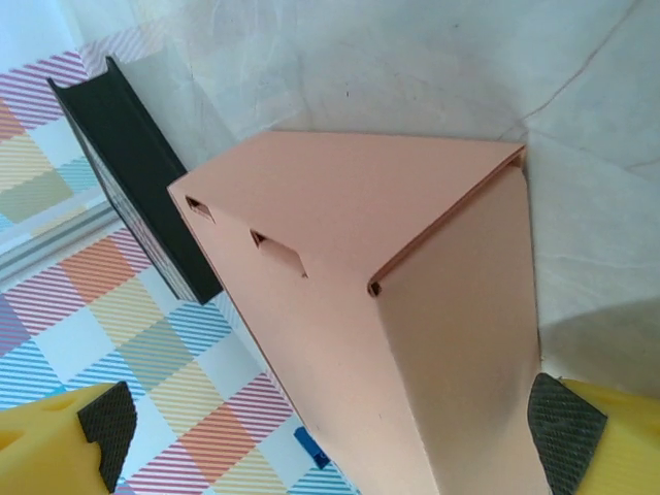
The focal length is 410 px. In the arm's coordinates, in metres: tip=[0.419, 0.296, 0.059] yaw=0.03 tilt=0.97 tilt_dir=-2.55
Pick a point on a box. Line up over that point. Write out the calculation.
Box: pixel (369, 257)
Spot straight below the gripper: (349, 386)
Offset right in the picture ~ -0.003 m
Offset up in the picture ~ 0.045 m
Picture right, in the arm's axes = (cos(yaw), sin(yaw)) = (cos(0.03), sin(0.03)) = (1.000, 0.030)
Picture up, in the arm's axes = (-sin(yaw), cos(yaw)) = (-0.030, 1.000)
Move = offset right * picture right + offset up * picture up = -0.003 * (1.000, 0.030) + 0.045 * (-0.030, 1.000) = (-0.004, 0.045) m
New position = tip + move = (0.419, 0.296) + (-0.004, 0.045) = (0.415, 0.341) m
Distance to move = sqrt((-0.004)**2 + 0.045**2) = 0.045 m
Already lined up (within 0.02 m)? 0.045 >= 0.02, so no
